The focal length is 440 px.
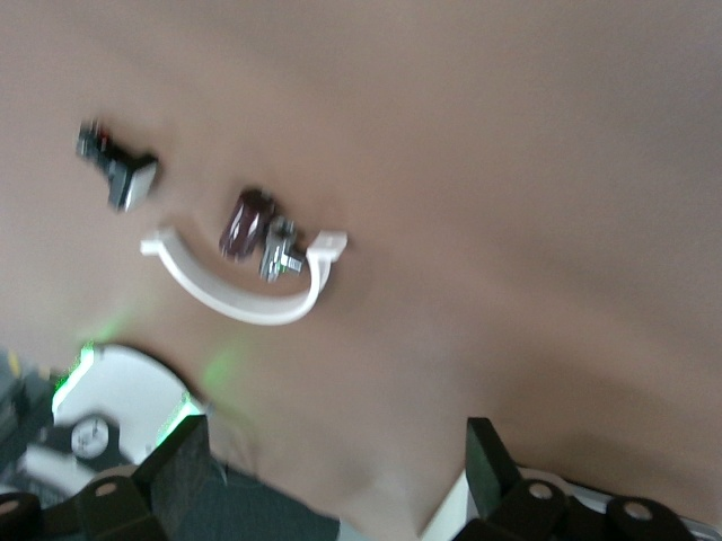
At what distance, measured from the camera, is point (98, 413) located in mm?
522

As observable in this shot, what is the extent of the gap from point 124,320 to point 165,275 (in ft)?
0.44

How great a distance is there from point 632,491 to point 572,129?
0.43m

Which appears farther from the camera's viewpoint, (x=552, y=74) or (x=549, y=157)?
(x=549, y=157)

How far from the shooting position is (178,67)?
0.960 feet

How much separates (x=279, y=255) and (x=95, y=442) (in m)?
0.35

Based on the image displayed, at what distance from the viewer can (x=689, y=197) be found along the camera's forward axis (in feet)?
0.84

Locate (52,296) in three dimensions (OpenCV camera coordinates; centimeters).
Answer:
(-39.6, 2.7, 55.0)

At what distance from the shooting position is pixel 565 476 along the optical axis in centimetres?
49.2

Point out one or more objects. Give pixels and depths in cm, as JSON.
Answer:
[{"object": "white curved strip", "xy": [239, 291], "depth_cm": 43.5}]

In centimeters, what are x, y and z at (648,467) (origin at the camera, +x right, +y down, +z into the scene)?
(28.6, 19.4, 43.8)

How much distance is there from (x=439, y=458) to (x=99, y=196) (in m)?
0.48

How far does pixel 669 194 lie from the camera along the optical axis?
0.845 ft

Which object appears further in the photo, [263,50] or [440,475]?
[440,475]

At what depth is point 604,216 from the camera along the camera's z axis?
0.28 meters

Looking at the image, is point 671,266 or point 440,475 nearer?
point 671,266

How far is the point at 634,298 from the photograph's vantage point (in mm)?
312

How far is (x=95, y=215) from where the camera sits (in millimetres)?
421
